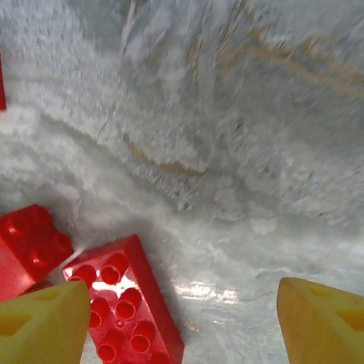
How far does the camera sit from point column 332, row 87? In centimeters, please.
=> 12.0 cm
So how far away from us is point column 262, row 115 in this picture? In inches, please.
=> 4.9 in
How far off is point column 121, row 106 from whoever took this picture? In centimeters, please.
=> 13.3 cm
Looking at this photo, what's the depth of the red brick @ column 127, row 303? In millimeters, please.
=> 128 mm
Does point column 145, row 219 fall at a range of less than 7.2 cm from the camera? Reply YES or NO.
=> NO
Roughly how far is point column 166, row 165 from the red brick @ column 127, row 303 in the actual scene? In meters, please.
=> 0.063 m
